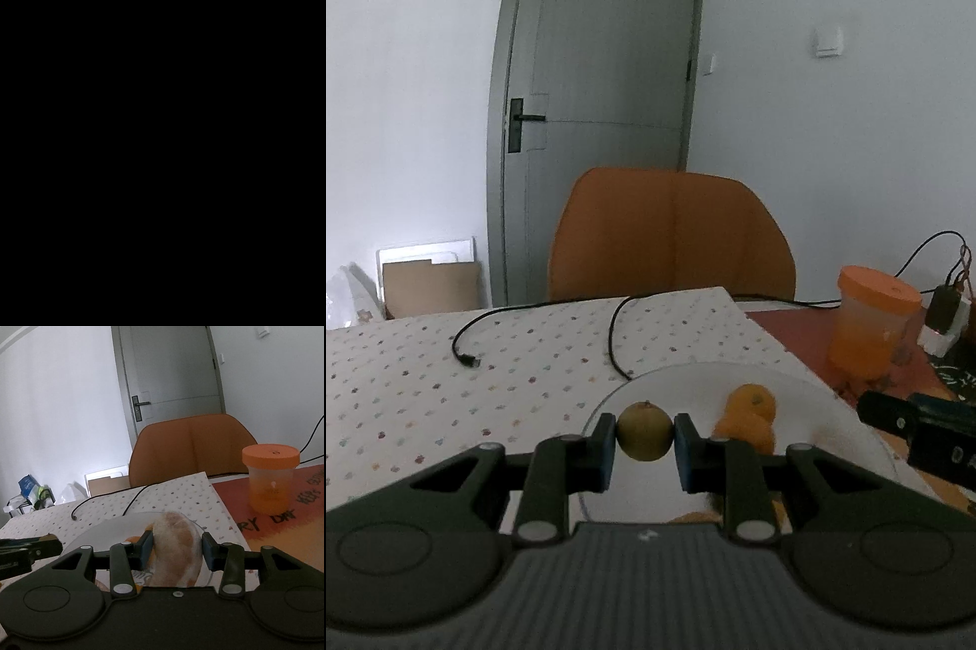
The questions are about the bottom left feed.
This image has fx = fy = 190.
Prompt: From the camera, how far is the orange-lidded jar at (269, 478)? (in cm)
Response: 24.4 centimetres

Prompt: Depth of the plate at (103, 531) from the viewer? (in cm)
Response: 27.3 centimetres

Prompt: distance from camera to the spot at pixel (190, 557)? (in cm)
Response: 11.0 centimetres

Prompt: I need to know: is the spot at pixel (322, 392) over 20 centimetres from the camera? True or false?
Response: true

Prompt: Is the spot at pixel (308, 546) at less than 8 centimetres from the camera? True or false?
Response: false

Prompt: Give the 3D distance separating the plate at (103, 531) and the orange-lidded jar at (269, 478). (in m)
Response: 0.266 metres

